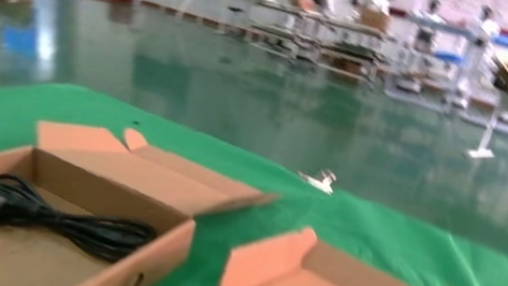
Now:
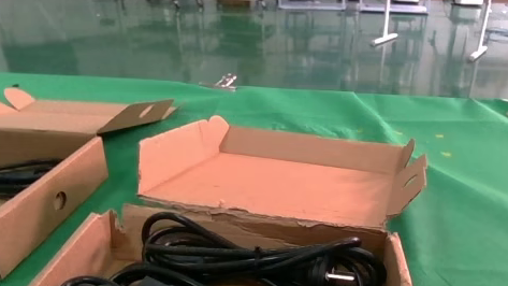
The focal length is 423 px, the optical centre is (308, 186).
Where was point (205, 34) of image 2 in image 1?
[308, 96]
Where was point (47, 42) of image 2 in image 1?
[172, 64]
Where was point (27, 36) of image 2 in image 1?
[157, 54]
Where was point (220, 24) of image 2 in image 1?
[325, 91]
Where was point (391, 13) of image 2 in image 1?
[493, 131]
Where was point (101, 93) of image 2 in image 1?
[206, 154]
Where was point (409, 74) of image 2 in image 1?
[493, 193]
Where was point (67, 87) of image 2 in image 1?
[178, 138]
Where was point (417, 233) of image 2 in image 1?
out of view
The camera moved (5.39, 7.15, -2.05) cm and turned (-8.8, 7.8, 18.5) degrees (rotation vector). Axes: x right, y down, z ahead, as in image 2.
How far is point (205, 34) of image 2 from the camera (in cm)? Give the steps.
Same point in image 1: (308, 96)
Lens distortion: small
Without the rotation = (308, 96) rotated by (8.8, -7.8, -18.5) degrees = (208, 39)
Disparity in y = 39 - 34 = 5 px, too small to triangulate
Depth by eye ≈ 374.6 cm
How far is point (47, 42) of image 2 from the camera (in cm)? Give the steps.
Same point in image 1: (172, 64)
Lens distortion: small
Without the rotation = (172, 64) rotated by (8.8, -7.8, -18.5) degrees = (49, 47)
Disparity in y = 47 - 42 = 5 px, too small to triangulate
Depth by eye ≈ 354.8 cm
